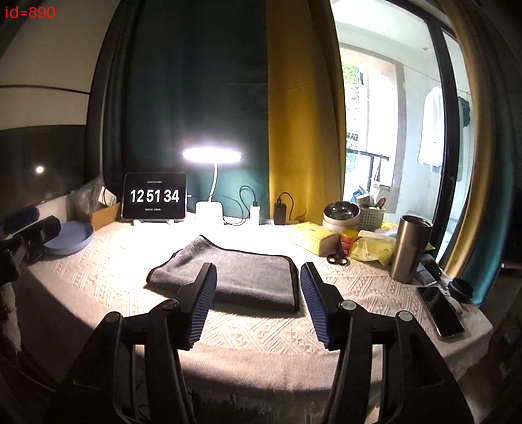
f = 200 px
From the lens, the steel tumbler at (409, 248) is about 0.352 m away.
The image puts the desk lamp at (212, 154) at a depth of 0.522 m.
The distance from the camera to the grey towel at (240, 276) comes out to 0.404 m.
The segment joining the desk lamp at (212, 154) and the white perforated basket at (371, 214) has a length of 0.526 m.
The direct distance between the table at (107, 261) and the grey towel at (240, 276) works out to 0.336 m.
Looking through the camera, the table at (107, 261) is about 0.384 m away.
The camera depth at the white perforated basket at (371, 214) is 0.583 m.
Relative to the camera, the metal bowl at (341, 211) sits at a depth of 0.615 m.
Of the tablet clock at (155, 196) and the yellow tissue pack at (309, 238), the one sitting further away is the tablet clock.
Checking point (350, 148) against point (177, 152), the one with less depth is point (177, 152).
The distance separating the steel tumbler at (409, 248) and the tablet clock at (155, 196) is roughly 0.792 m.
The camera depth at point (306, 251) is 0.548 m.
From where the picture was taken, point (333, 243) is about 0.543 m away.
